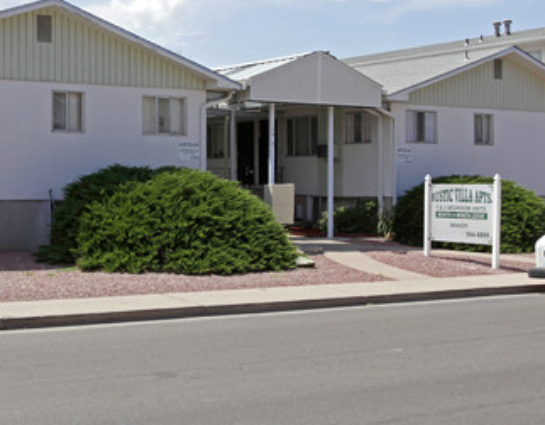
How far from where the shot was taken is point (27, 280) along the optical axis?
1637cm

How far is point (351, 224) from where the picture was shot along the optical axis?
27.6 metres

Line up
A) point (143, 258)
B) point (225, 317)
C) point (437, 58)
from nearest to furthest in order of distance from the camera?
point (225, 317)
point (143, 258)
point (437, 58)

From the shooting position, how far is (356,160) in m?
28.5

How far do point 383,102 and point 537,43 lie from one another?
12669mm

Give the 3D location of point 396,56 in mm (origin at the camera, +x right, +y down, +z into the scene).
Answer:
(5344, -6723, 43967)

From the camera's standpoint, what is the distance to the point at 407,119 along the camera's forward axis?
91.7ft

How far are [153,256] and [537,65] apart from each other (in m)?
16.5

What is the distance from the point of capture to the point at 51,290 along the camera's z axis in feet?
49.7

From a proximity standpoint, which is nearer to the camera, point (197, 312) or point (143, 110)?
point (197, 312)

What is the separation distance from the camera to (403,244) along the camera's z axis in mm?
25479

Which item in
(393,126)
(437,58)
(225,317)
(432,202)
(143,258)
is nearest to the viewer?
(225,317)

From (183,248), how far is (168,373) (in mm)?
8480

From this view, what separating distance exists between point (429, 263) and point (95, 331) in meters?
10.1

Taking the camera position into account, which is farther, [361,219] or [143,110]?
[361,219]

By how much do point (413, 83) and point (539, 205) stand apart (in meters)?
5.14

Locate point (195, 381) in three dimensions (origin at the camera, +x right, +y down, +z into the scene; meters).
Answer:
(-0.69, 1.50, 9.07)

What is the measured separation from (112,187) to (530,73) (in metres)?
15.8

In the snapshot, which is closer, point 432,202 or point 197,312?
point 197,312

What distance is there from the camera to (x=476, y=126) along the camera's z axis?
29.5 m

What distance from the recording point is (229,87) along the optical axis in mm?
23029

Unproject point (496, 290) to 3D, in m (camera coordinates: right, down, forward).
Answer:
(3.77, 1.30, 17.65)

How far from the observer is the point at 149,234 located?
1790 centimetres
